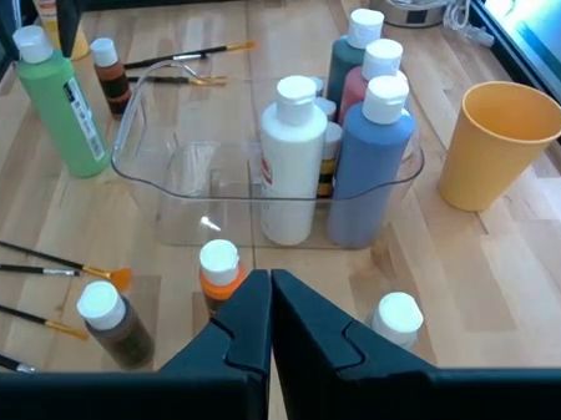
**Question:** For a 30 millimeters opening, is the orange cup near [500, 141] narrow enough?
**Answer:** no

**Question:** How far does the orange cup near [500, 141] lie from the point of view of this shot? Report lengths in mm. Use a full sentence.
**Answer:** Along the camera's viewing axis, the orange cup near [500, 141] is 325 millimeters out.

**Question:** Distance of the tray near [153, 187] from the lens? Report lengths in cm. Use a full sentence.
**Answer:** In this image, the depth of the tray near [153, 187] is roughly 33.9 centimeters.

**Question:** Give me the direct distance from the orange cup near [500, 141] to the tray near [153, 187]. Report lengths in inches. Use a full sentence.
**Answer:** The estimated distance from the tray near [153, 187] to the orange cup near [500, 141] is 11.3 inches.

